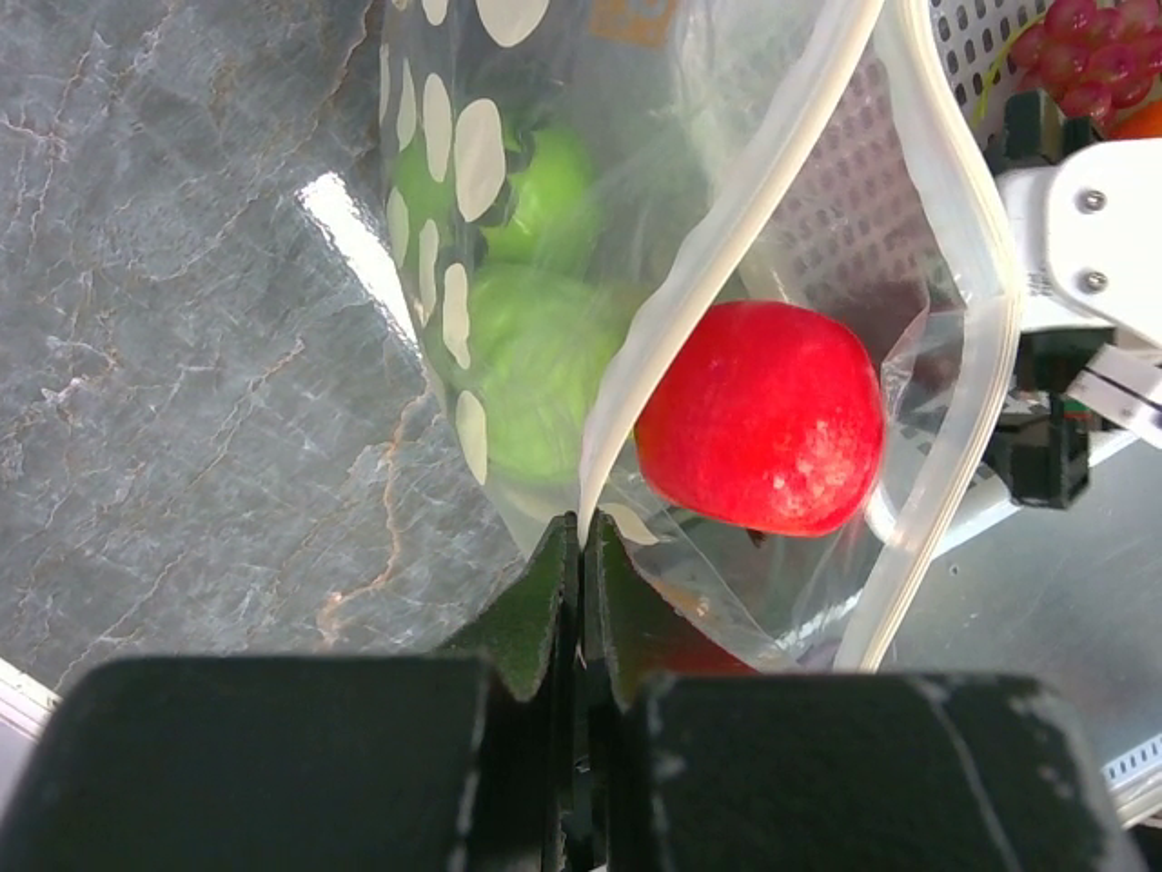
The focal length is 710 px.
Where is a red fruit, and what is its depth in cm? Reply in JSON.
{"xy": [759, 427], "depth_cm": 19.8}
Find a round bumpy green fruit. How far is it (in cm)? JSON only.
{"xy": [547, 335], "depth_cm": 21.5}
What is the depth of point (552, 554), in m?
0.119
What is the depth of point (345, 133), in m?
0.298
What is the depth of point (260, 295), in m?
0.318
